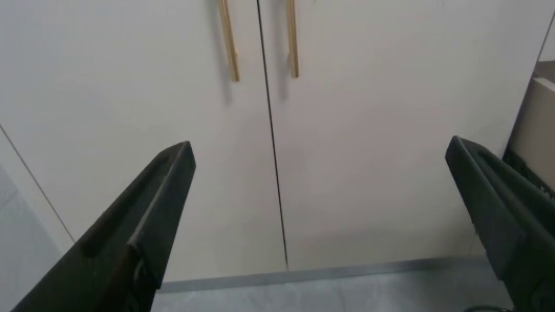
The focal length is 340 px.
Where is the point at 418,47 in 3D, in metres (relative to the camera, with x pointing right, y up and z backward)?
(0.186, 0.144, -0.448)

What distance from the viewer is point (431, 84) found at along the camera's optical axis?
1.573 ft

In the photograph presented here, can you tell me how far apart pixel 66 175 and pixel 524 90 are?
0.707 m

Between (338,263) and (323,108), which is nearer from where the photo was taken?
(323,108)

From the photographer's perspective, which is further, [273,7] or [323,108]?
[323,108]

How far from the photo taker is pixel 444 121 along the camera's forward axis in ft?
1.686

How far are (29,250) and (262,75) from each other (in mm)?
481

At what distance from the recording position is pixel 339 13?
42.2 cm

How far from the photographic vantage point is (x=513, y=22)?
433 millimetres

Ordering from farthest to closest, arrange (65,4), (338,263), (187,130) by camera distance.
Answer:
(338,263) → (187,130) → (65,4)

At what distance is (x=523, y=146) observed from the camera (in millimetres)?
534

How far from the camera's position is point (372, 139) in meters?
0.529

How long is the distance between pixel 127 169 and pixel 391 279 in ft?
1.981

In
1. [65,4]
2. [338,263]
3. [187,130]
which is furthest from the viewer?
[338,263]

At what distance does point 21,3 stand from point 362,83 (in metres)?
0.422

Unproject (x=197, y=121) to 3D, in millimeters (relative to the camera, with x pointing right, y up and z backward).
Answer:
(-114, 50, -502)

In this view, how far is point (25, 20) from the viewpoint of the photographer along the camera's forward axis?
0.422 meters

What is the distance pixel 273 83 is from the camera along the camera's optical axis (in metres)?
0.472

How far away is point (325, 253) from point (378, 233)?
0.112m

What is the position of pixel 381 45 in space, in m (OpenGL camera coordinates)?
(0.136, 0.145, -0.446)

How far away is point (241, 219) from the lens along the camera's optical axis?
0.616 meters

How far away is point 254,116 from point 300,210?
203 millimetres

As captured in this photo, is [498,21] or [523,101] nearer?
[498,21]
